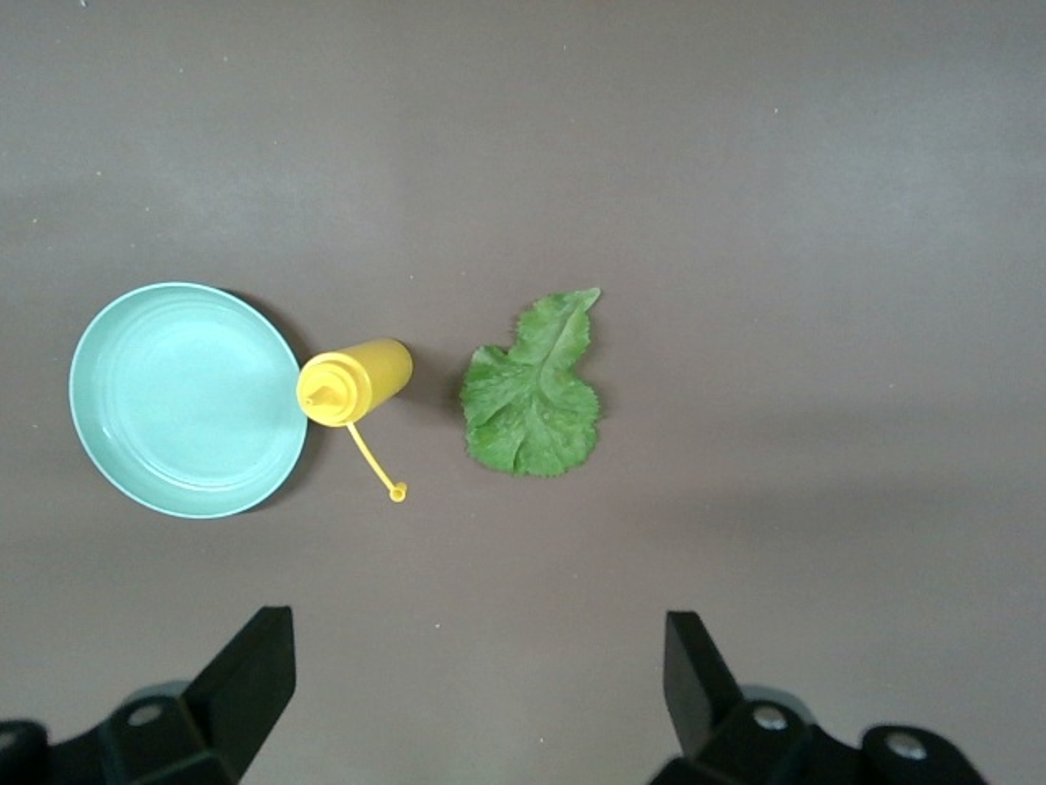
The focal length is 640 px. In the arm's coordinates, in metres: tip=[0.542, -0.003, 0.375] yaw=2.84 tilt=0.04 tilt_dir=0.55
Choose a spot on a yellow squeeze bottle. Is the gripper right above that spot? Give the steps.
Yellow squeeze bottle: at (347, 383)
Where the gripper would land: (522, 400)
Error right in the image ≈ -0.102 m
Error up in the image ≈ 0.035 m
Image right, in the arm's axes = (cos(yaw), sin(yaw)) = (cos(2.84), sin(2.84)) = (-0.955, 0.297)
Image up, in the arm's axes = (-sin(yaw), cos(yaw)) = (-0.297, -0.955)
Move = error right · image right + error up · image up = -0.102 · (-0.955, 0.297) + 0.035 · (-0.297, -0.955) = (0.087, -0.064) m
New position = tip + move = (0.542, -0.003) + (0.087, -0.064) = (0.629, -0.067) m
Distance to move = √(0.087² + (-0.064)²) = 0.108 m
Lined up (within 0.02 m)? 0.108 ≥ 0.02, so no
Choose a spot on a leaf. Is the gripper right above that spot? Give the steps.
Leaf: at (531, 416)
Where the gripper would land: (522, 400)
Error right in the image ≈ 0.008 m
Error up in the image ≈ -0.013 m
Image right, in the arm's axes = (cos(yaw), sin(yaw)) = (cos(2.84), sin(2.84)) = (-0.955, 0.297)
Image up, in the arm's axes = (-sin(yaw), cos(yaw)) = (-0.297, -0.955)
Move = error right · image right + error up · image up = 0.008 · (-0.955, 0.297) + (-0.013) · (-0.297, -0.955) = (-0.004, 0.015) m
New position = tip + move = (0.542, -0.003) + (-0.004, 0.015) = (0.538, 0.012) m
Distance to move = √((-0.004)² + 0.015²) = 0.016 m
Lined up (within 0.02 m)? 0.016 < 0.02, so yes
